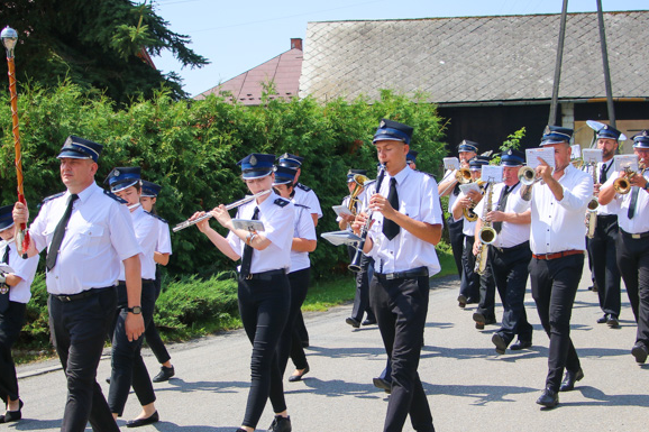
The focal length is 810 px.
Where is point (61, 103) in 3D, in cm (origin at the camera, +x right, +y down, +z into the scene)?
(-380, -162, 1200)

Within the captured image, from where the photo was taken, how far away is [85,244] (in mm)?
5207

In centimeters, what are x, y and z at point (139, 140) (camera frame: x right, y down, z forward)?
(-283, -115, 1269)

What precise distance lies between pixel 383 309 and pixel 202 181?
27.4ft

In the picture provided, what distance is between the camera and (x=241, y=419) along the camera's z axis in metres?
6.78

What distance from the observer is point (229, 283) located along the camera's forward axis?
12.0 metres

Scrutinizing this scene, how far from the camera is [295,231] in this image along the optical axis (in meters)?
7.29

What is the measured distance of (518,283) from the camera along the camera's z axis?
871cm

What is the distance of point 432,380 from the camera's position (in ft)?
25.0

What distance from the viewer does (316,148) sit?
1571cm

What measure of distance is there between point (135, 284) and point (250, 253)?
36.1 inches

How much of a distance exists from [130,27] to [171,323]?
27.1 ft

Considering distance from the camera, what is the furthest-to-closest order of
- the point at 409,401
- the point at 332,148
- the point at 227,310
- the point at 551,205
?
the point at 332,148 > the point at 227,310 > the point at 551,205 > the point at 409,401

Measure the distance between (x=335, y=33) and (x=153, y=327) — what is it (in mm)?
27446

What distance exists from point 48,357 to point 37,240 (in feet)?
15.7

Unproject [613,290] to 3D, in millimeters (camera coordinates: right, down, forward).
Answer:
(3539, 906, 9811)

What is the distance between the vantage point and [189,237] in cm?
1330

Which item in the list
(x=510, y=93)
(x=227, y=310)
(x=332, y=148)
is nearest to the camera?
(x=227, y=310)

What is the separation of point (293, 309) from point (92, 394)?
1.91 m

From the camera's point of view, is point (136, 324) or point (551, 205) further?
point (551, 205)

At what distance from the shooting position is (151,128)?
13.1 metres

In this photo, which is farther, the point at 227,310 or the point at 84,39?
the point at 84,39

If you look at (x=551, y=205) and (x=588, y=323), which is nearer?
(x=551, y=205)
